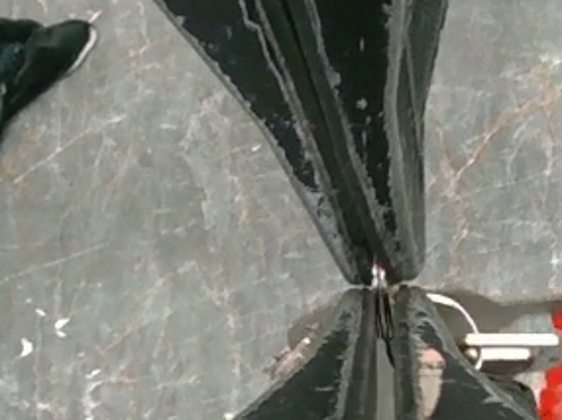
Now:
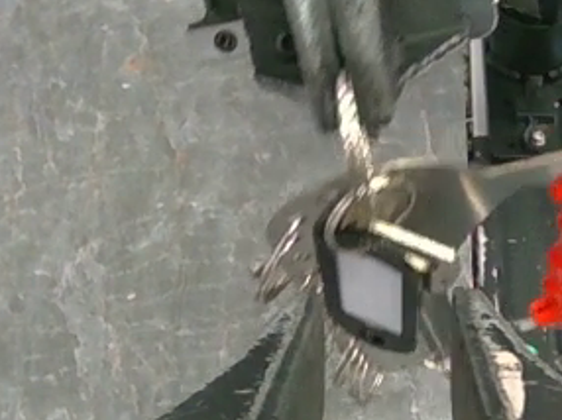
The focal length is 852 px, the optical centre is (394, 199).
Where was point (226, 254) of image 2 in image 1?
hidden
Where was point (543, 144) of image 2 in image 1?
out of view
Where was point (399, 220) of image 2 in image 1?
moved
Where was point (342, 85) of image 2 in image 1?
moved
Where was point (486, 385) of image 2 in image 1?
on the gripper
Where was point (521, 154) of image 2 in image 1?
out of view
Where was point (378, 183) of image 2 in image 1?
moved
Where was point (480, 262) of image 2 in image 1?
out of view
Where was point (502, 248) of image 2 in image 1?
out of view
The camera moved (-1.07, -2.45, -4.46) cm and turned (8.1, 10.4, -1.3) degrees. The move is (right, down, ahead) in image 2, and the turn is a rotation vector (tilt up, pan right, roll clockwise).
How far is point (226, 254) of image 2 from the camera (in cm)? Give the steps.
Match in image 1: hidden, so can't triangulate
Depth ≈ 57.2 cm
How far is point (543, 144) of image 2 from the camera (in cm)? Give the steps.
Match in image 1: out of view, so can't triangulate
Depth ≈ 60.2 cm
